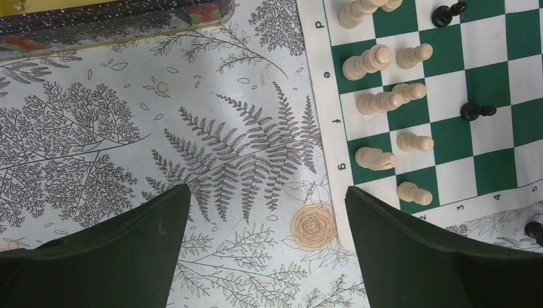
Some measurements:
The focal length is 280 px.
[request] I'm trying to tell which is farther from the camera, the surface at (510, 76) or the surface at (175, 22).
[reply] the surface at (510, 76)
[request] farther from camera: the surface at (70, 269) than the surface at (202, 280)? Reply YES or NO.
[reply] NO
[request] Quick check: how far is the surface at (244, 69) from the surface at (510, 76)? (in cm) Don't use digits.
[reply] twenty-two centimetres
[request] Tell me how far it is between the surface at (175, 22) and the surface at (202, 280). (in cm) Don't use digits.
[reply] nineteen centimetres
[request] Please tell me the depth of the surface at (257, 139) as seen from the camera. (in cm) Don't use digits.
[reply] twenty-one centimetres
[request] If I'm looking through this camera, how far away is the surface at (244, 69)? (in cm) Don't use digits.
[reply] twenty centimetres
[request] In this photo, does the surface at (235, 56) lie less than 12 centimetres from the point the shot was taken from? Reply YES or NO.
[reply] NO
